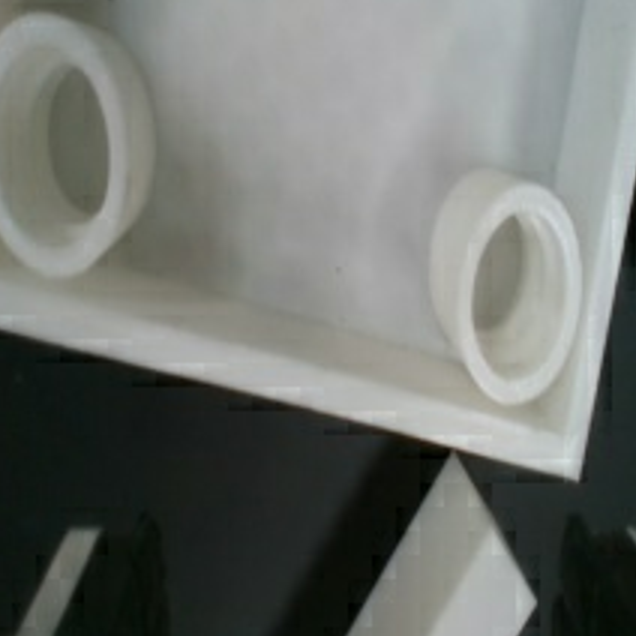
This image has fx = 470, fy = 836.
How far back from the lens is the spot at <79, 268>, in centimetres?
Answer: about 14.0 cm
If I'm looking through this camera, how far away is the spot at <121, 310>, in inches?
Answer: about 5.6 in
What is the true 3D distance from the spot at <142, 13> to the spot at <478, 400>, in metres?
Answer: about 0.132 m
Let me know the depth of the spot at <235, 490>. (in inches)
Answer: about 6.9 in
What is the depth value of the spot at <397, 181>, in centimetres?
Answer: about 16.7 cm
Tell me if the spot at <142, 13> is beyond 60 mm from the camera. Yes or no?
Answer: yes
